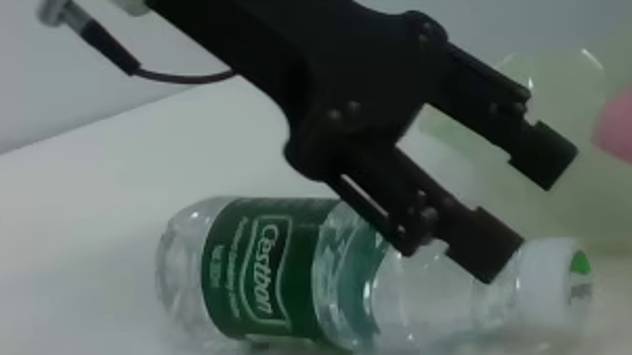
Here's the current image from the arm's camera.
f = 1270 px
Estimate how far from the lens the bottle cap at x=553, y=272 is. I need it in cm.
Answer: 45.7 cm
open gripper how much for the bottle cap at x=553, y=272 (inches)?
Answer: 1.1 in
